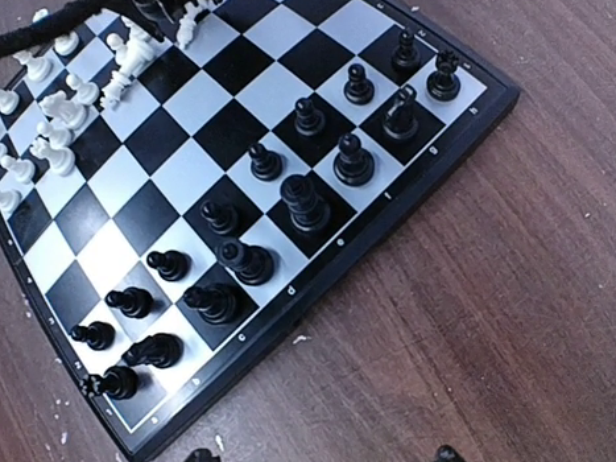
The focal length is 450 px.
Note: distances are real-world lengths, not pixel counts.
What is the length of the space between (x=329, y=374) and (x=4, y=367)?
215 mm

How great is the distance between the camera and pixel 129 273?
22.1cm

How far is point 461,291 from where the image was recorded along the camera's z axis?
0.206 metres

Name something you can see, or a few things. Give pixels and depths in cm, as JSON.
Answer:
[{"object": "board", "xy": [216, 128], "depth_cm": 23.3}]

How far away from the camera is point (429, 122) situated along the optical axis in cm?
21.3

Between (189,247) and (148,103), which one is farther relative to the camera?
(148,103)

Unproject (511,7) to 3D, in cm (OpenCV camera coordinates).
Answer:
(12.9, -14.3, 24.1)

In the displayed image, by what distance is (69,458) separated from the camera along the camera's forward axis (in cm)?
21.8

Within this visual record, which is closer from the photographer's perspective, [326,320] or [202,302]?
[202,302]

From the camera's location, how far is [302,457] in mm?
199

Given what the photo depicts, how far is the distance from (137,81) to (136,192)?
0.075m

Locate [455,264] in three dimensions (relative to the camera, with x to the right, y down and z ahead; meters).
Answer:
(0.072, 0.016, 0.210)

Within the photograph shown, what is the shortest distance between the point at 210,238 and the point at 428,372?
124 mm

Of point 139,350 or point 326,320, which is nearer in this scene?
point 139,350

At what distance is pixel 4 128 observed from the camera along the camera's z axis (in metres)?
0.270

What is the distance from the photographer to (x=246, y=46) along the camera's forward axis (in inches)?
9.60

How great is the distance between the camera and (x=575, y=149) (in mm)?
212

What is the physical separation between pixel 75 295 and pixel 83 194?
0.058m
